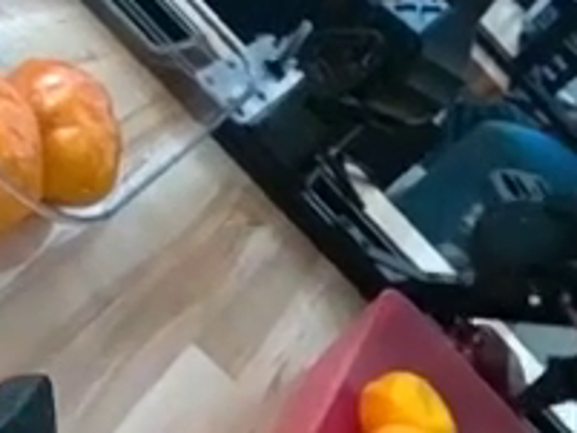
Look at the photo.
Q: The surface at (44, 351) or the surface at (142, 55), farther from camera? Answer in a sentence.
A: The surface at (142, 55) lies farther out.
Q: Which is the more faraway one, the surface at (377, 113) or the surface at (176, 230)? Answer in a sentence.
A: The farther one is the surface at (377, 113).
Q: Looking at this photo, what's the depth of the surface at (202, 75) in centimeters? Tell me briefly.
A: About 69.2 cm from the camera.
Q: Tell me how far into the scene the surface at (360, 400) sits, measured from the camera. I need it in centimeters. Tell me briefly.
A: Roughly 54.9 cm from the viewpoint.
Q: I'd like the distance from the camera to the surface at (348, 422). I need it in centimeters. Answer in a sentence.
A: It's 55.2 cm away.
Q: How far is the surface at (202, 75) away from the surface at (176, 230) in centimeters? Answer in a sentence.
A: I get 16.7 cm.
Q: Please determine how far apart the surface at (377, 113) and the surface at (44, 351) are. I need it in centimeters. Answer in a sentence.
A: It's about 33.2 cm.
